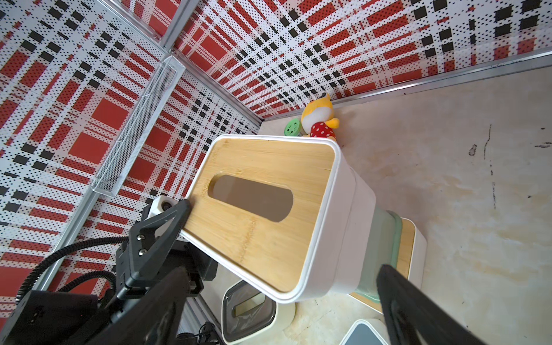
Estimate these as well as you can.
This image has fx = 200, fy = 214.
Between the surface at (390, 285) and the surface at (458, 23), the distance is 528 millimeters.
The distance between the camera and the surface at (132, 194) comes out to 683 millimeters.
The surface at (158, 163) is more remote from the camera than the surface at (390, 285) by 643 millimeters.
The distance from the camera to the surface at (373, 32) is 443 millimeters.
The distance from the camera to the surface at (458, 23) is 374 millimeters.
